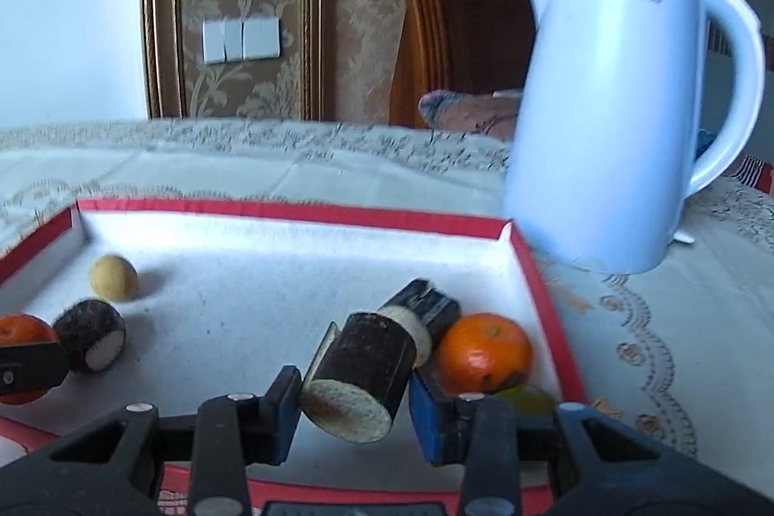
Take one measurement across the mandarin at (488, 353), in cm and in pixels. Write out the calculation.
Actual size ≈ 4.4 cm
Opposite edges: (433, 356), (533, 351)
Size in the image = sqrt((533 - 433)^2 + (356 - 351)^2) = 100 px
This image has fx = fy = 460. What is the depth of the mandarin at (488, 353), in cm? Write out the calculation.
Distance = focal length * actual size / size in the image = 460 * 4.4 / 100 = 20.2 cm
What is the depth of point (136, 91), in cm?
86.1
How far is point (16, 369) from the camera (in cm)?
13.9
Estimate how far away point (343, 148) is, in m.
0.505
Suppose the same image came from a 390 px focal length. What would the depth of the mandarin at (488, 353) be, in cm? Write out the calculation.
Distance = focal length * actual size / size in the image = 390 * 4.4 / 100 = 17.2 cm
